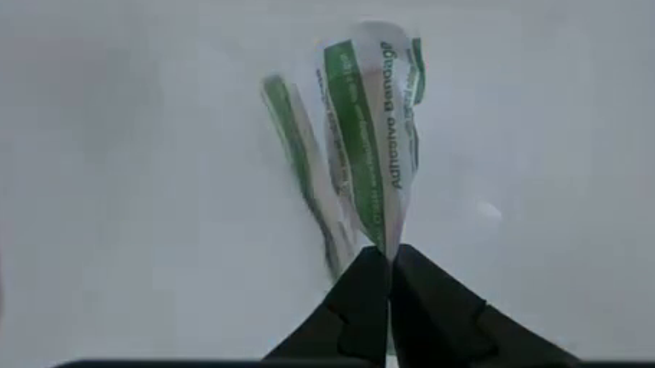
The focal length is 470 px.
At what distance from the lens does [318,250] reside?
0.17 meters

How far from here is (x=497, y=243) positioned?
0.17m

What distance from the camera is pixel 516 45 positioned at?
0.16 meters

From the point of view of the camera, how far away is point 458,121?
165 millimetres

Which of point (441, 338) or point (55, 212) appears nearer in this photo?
point (441, 338)

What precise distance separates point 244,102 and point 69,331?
106mm

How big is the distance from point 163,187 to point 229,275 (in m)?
0.04

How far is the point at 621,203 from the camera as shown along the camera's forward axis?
173 millimetres

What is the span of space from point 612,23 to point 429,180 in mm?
86

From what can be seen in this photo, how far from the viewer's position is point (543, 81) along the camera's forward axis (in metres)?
0.16

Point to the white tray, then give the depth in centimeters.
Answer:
[567, 94], 16.5 centimeters

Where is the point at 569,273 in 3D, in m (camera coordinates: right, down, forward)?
(0.093, 0.035, 0.176)

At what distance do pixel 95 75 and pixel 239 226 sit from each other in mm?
71

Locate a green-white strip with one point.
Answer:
(366, 138)

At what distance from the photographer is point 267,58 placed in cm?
16.0

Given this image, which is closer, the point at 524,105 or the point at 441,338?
the point at 441,338

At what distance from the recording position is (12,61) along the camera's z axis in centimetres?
15.9

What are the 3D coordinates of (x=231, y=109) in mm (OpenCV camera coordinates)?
(-33, -26, 162)
